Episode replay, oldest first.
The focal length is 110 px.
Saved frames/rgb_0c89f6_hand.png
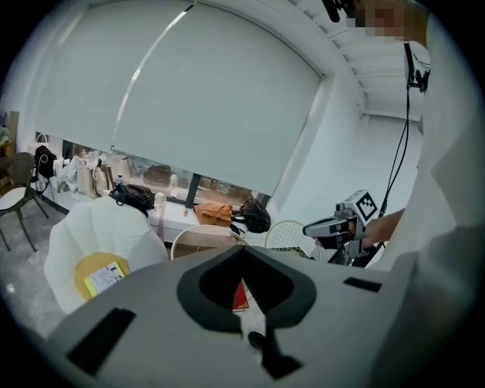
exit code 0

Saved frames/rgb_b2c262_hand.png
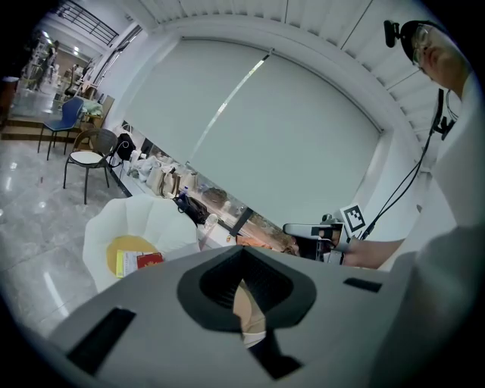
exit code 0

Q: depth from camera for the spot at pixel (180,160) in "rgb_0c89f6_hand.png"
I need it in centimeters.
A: about 89.0 cm
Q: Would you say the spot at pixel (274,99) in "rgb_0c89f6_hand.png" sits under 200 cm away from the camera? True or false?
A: true
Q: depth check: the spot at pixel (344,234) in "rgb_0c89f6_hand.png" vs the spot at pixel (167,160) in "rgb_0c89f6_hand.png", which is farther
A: the spot at pixel (167,160) in "rgb_0c89f6_hand.png"
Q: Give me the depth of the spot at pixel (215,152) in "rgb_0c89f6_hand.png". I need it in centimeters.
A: about 96.5 cm
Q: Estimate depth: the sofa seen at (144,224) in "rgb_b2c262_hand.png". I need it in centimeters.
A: about 73.5 cm
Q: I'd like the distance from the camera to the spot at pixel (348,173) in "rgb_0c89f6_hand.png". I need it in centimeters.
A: about 73.1 cm
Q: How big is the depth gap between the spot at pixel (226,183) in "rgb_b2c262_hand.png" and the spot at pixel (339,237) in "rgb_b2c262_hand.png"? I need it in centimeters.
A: about 94.1 cm
